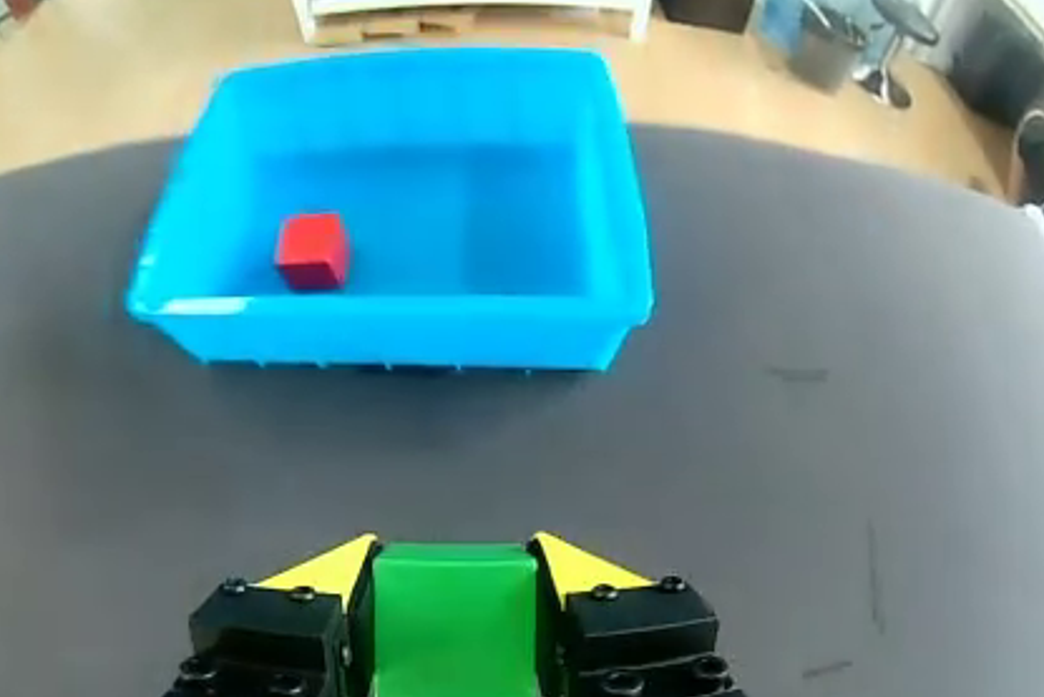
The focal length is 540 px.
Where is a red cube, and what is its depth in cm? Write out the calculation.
Location: (313, 247)
Edges: (277, 252), (348, 252)
Span in the image = 348 - 277 = 71 px
Real span ≈ 3.7 cm
Distance = focal length · real span / span in the image = 540 · 3.7 / 71 = 28.1 cm
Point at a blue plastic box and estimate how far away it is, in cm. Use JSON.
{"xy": [388, 328], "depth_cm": 21.6}
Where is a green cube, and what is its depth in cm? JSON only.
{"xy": [454, 630], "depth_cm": 9.5}
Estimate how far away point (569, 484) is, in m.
0.239
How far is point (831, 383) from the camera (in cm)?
25.2
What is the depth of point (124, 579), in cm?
21.9
